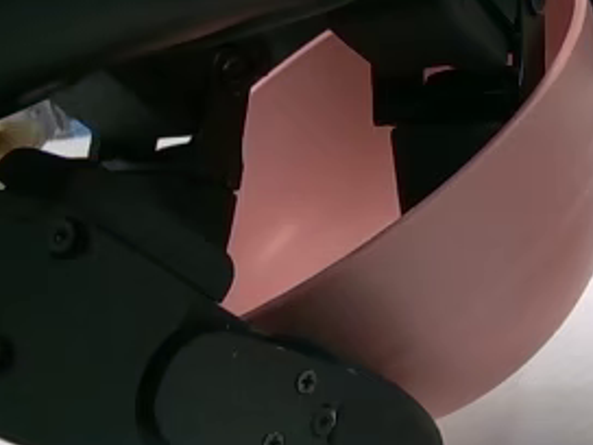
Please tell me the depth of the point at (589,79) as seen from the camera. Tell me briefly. The distance between the lens and the point at (589,79) is 0.14 meters.
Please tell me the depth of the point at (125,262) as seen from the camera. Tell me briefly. The distance between the lens and the point at (125,262) is 0.10 meters.
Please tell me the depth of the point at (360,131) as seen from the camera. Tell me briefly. The distance between the lens and the point at (360,131) is 0.23 meters.
